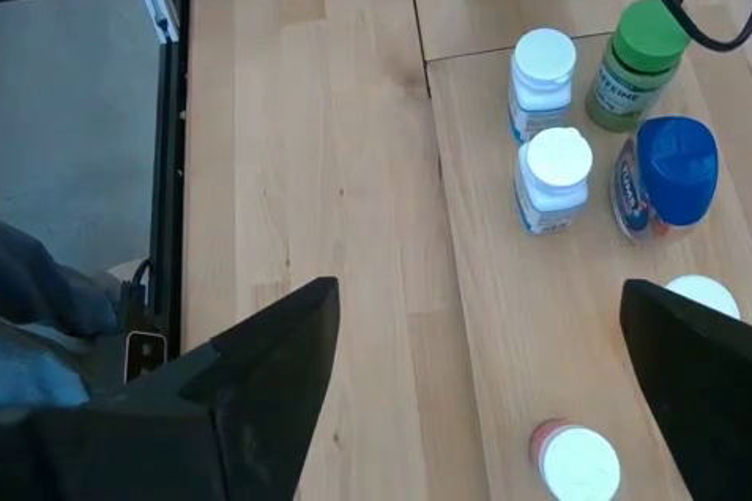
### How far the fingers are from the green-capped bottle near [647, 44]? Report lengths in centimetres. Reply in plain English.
Measured from the fingertips, the green-capped bottle near [647, 44] is 26.9cm away.

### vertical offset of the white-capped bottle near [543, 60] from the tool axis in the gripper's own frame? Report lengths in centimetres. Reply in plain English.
The up/down offset of the white-capped bottle near [543, 60] from the tool axis, in gripper coordinates, is 3.4cm up.

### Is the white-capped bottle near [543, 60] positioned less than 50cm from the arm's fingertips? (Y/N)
Y

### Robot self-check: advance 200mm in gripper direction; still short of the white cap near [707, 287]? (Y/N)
N

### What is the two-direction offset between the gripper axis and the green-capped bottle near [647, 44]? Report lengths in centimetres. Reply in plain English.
In the tool frame, pointing the fingers straight at the green-capped bottle near [647, 44] calls for a shift of 12.3cm right and 4.5cm up.

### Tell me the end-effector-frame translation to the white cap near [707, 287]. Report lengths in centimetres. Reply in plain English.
The fingertips will meet the white cap near [707, 287] after a gripper-frame move of 14.9cm right, 8.6cm down and 16.4cm forward.

